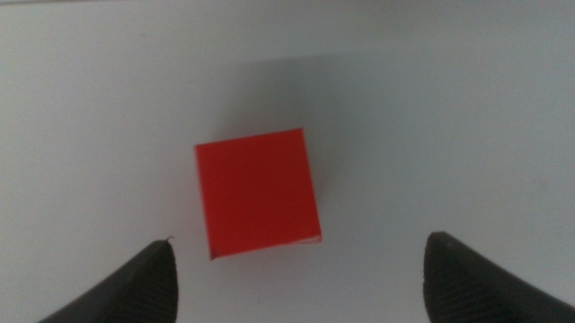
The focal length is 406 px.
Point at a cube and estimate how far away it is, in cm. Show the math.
Pixel: (258, 194)
Edges: (247, 137), (266, 248)
Size in the image = √((266 - 247)² + (248 - 137)²) = 113 px
Actual size ≈ 5.0 cm
Distance = focal length · actual size / size in the image = 406 · 5.0 / 113 = 18.0 cm
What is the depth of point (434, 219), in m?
0.238
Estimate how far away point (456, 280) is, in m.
0.097
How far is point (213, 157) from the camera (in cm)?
17.9
